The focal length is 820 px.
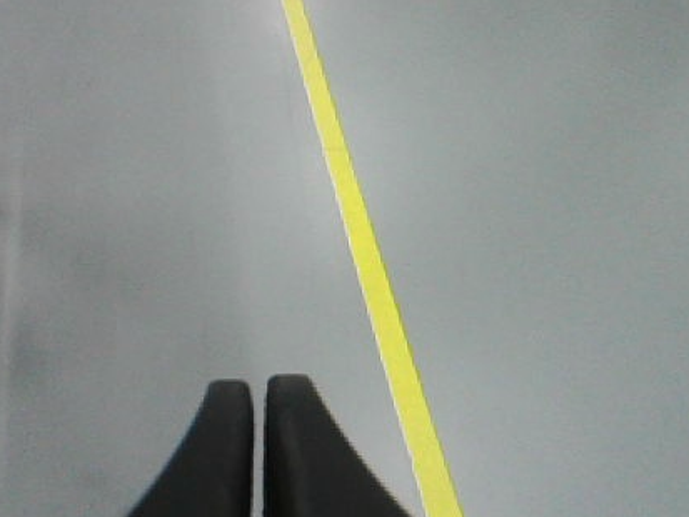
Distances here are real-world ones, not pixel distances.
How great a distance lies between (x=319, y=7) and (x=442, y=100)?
460 millimetres

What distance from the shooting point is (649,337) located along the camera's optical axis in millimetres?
1545

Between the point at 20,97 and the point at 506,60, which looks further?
the point at 506,60

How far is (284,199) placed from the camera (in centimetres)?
160.9

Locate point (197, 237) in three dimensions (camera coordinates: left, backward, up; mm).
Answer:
(270, -1495, 38)

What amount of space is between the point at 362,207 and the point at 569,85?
758 mm

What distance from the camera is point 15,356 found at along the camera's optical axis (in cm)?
124.6

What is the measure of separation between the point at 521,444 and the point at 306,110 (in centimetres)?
86.9

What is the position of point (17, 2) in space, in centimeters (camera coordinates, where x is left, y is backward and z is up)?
(79.0, -191.1, 62.2)

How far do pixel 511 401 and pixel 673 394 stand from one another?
0.290 metres

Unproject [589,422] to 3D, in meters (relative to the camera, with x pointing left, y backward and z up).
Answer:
(-0.389, -1.384, -0.262)

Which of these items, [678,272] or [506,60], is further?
[506,60]

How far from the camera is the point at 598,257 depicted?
5.478ft

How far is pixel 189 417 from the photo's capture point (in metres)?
1.236

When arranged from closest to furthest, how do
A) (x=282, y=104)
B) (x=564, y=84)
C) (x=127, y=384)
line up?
1. (x=127, y=384)
2. (x=282, y=104)
3. (x=564, y=84)

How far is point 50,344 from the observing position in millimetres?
1274

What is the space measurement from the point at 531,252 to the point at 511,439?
43.7 centimetres

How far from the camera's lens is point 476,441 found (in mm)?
1316

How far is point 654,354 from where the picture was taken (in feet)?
4.978

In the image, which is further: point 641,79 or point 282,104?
point 641,79

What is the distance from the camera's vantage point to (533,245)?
1.653 meters

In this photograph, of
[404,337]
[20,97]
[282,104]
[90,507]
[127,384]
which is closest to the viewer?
[90,507]

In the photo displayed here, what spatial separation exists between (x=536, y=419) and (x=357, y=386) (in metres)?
0.288
